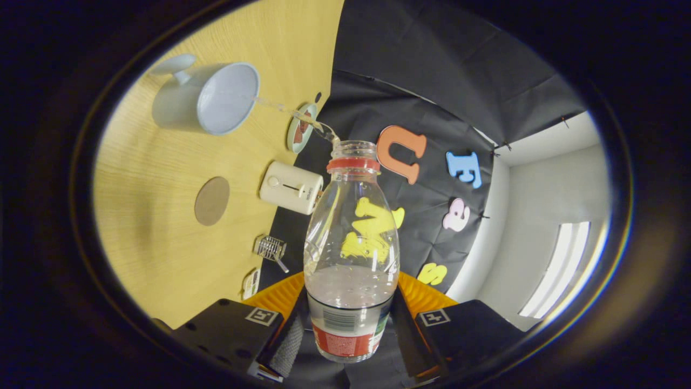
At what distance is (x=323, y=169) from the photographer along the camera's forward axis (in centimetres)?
81.7

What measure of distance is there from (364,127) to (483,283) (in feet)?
5.866

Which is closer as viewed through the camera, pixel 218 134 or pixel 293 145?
pixel 218 134

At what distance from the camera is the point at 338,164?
0.327 feet

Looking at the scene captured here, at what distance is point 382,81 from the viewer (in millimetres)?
829

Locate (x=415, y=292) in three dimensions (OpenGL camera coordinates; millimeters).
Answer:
(42, -67, -95)

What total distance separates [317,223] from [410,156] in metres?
0.959

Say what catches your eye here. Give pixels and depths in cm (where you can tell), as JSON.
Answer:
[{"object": "little plate", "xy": [301, 128], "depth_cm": 55.0}, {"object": "round coaster", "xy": [212, 200], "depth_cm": 24.8}, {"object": "thin stream", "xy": [286, 111], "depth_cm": 39.4}, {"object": "bottle", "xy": [352, 254], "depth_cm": 8.9}, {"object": "wooden table", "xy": [156, 178]}, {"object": "small cream box", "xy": [291, 187], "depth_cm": 46.0}]

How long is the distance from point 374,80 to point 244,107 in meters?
1.033

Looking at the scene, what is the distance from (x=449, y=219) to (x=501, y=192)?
0.772 metres

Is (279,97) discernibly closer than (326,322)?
No

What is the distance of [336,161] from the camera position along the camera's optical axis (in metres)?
0.100

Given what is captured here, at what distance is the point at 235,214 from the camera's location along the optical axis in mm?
362

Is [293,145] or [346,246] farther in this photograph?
[293,145]

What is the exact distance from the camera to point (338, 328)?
0.083m

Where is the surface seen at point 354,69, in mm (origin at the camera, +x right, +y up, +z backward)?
(25, 863, -743)

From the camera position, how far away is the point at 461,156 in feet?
3.403

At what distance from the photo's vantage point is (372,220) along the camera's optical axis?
0.307 feet
